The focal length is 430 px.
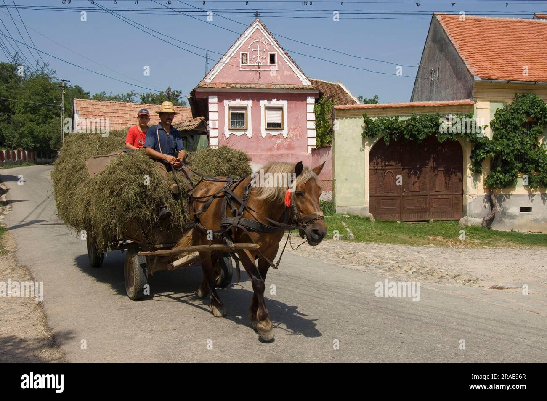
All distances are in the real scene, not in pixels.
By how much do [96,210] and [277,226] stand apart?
8.89ft

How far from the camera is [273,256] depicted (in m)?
5.17

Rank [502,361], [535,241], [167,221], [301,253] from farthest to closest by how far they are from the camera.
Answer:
[535,241] > [301,253] > [167,221] > [502,361]

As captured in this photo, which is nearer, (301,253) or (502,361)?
(502,361)

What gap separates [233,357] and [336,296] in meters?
2.81

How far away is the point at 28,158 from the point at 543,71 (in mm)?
58986

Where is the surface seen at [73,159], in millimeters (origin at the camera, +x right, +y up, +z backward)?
(-3504, 716, -7633)

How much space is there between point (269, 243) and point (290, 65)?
52.2ft

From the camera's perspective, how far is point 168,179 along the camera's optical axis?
6211 millimetres

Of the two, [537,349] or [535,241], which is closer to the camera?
[537,349]

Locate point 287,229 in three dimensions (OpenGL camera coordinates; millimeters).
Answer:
(156, -335, -4949)

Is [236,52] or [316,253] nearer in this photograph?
[316,253]

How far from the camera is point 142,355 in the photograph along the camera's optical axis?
436 centimetres

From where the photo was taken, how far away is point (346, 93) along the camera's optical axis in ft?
102

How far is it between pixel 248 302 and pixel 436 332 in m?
2.62

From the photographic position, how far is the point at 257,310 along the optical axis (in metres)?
5.15

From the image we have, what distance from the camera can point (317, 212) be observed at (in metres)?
4.45

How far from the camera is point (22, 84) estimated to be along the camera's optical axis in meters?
67.3

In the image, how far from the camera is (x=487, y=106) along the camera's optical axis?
49.5 feet

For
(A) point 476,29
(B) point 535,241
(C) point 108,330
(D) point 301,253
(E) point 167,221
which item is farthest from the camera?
(A) point 476,29

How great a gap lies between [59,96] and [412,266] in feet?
226

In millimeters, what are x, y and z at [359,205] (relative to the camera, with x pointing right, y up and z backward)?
(3047, -178, -15328)

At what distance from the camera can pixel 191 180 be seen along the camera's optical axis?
6246 mm
